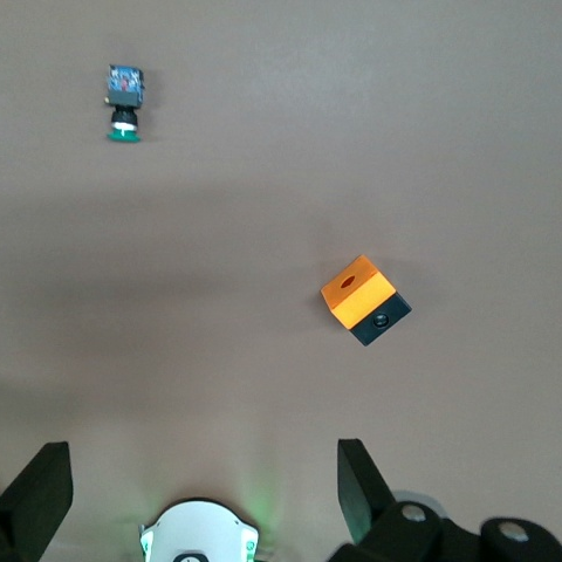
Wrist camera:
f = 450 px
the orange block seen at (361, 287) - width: 7.1 cm
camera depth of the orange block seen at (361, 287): 52.2 cm
